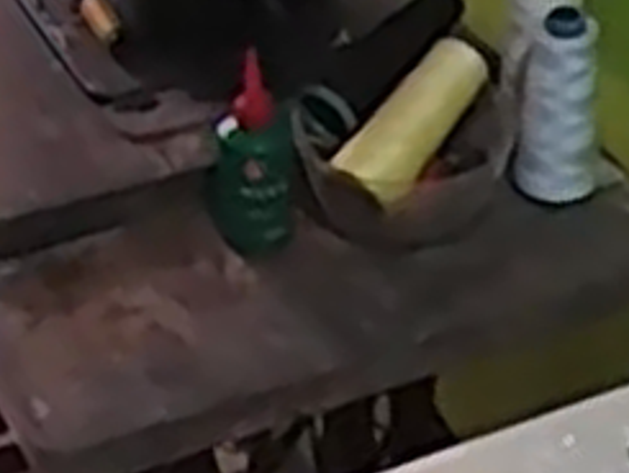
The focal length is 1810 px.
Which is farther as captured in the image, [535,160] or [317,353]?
[535,160]

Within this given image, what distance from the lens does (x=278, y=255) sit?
105.4 centimetres

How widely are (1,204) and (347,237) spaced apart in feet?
0.687

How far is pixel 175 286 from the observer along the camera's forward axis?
1003mm

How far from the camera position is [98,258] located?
1.050 m

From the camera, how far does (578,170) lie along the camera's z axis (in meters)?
1.072

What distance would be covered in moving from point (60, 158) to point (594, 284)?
13.05 inches

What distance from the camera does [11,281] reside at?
1.044 metres

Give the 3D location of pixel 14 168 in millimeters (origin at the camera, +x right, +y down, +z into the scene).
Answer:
(-181, -41, 1087)

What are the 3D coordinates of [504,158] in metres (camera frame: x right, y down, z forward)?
(0.106, -0.045, 1.043)

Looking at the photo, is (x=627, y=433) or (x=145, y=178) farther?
(x=145, y=178)

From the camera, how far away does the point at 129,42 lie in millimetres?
1131

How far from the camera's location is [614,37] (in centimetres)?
116.5

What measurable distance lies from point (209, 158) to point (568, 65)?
213mm

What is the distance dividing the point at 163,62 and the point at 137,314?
20.5 cm

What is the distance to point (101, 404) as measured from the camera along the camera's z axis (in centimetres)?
93.3

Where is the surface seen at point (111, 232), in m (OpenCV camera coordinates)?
(-0.118, -0.002, 1.054)

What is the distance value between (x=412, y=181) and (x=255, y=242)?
0.095 meters

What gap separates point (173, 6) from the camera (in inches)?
42.96

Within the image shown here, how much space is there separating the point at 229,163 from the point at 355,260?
0.098 meters
